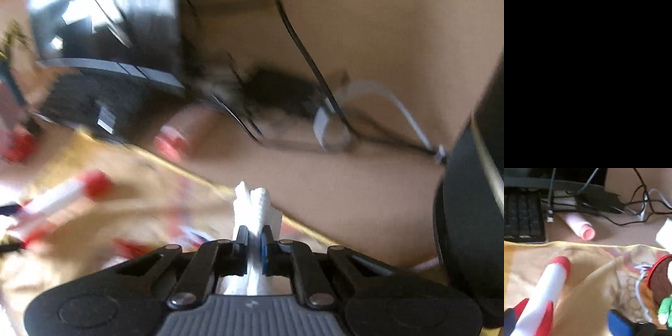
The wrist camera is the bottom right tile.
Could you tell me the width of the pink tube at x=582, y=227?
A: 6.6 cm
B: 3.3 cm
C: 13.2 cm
B
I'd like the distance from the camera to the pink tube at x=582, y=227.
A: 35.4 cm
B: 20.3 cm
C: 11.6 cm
A
